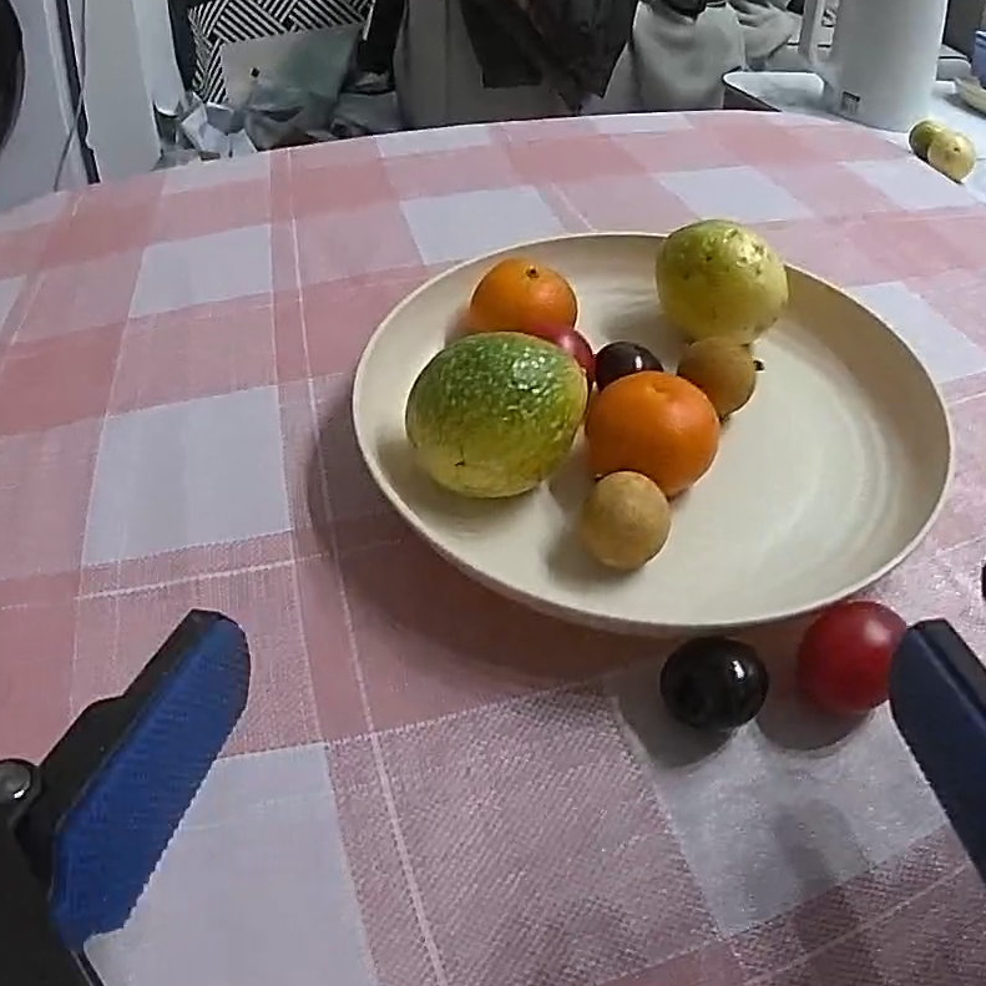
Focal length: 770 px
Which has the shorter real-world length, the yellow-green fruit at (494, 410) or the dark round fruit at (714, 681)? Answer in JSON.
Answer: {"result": "dark round fruit"}
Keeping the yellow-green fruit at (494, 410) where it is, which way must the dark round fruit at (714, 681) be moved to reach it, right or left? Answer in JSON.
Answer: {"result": "left"}
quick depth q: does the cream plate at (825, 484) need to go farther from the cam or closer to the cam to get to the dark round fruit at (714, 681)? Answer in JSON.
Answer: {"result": "closer"}
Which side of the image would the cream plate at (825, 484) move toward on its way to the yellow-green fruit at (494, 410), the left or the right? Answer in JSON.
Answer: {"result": "left"}
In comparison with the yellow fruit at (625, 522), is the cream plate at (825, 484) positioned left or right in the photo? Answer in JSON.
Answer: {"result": "right"}
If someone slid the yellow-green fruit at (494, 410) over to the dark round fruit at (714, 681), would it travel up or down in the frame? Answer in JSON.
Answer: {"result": "down"}
